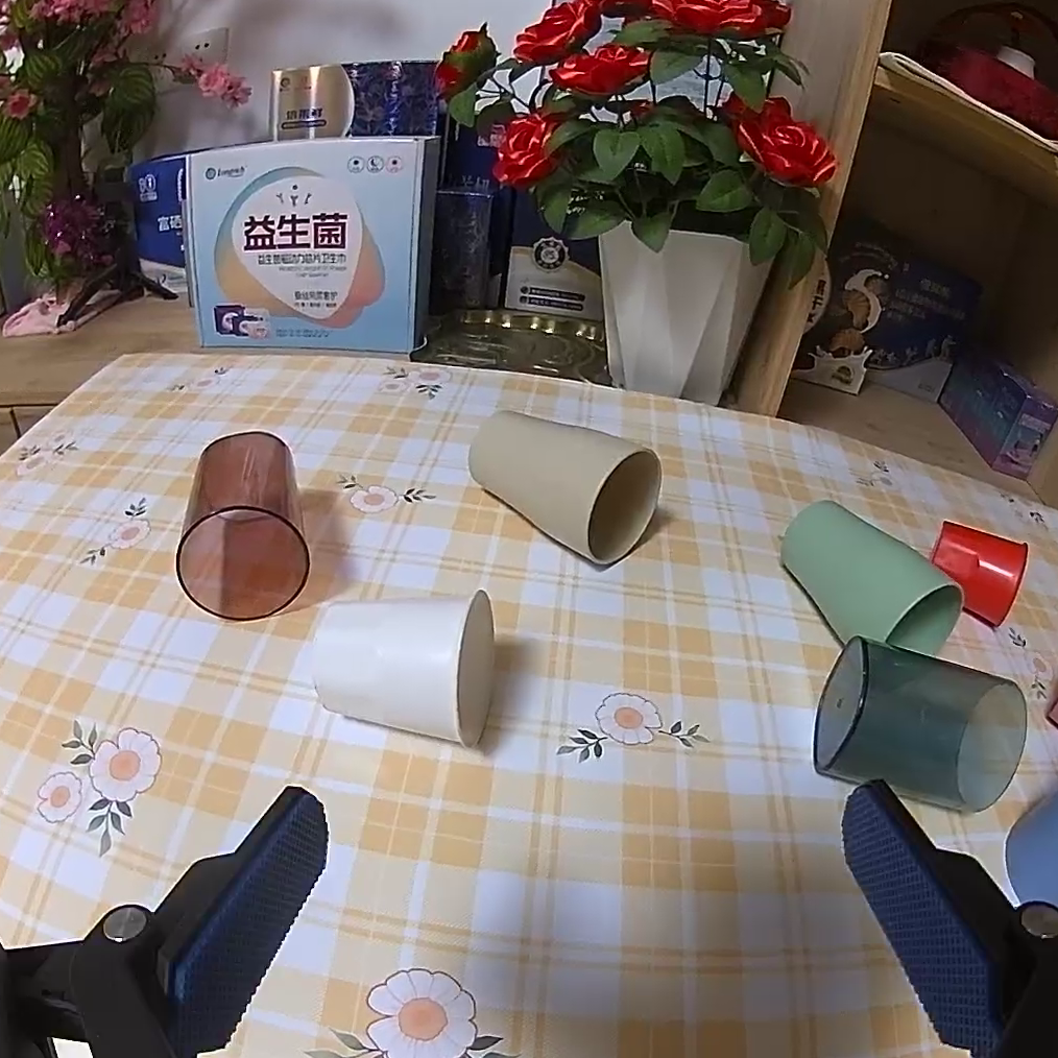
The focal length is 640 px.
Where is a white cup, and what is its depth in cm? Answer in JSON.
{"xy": [403, 660], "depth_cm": 23.7}
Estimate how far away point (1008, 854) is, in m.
0.261
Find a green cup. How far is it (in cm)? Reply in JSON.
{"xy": [872, 585], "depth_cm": 31.8}
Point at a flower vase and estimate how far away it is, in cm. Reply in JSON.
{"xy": [675, 308], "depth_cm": 51.7}
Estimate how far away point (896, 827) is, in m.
0.091
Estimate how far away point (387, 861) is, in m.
0.229
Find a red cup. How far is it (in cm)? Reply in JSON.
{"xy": [982, 562], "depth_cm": 37.6}
